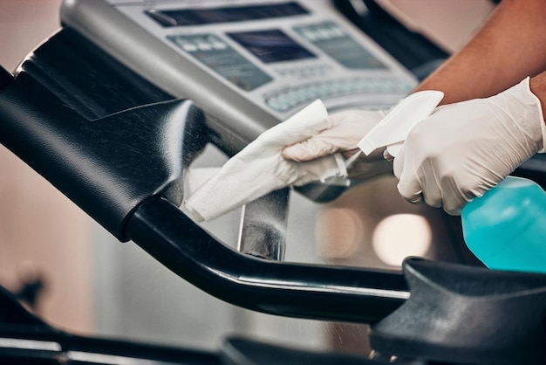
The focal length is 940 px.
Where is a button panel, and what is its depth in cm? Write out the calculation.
Pixel: (332, 92)
Edge pixels: (264, 99), (412, 85)
Size in pixels = sqrt((412 - 264)**2 + (99 - 85)**2) = 149 px
True size ~ 17.5 cm
Depth = focal length * true size / size in pixels = 940 * 17.5 / 149 = 110.4 cm
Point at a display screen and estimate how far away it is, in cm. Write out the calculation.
Pixel: (271, 45)
Edge pixels: (228, 35), (315, 56)
Size in pixels = sqrt((315 - 228)**2 + (56 - 35)**2) = 89 px
True size ~ 10.9 cm
Depth = focal length * true size / size in pixels = 940 * 10.9 / 89 = 115.1 cm
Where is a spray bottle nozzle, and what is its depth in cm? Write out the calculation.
Pixel: (400, 122)
Edge pixels: (364, 152), (439, 91)
Size in pixels = sqrt((439 - 364)**2 + (152 - 91)**2) = 97 px
True size ~ 8.9 cm
Depth = focal length * true size / size in pixels = 940 * 8.9 / 97 = 86.2 cm
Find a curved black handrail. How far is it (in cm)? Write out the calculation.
Pixel: (262, 272)
Edge pixels: (126, 230), (391, 312)
Size in pixels = sqrt((391 - 126)**2 + (312 - 230)**2) = 277 px
True size ~ 22.1 cm
Depth = focal length * true size / size in pixels = 940 * 22.1 / 277 = 75.0 cm
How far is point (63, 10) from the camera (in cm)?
99.6
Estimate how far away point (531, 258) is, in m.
0.804
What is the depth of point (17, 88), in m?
0.865
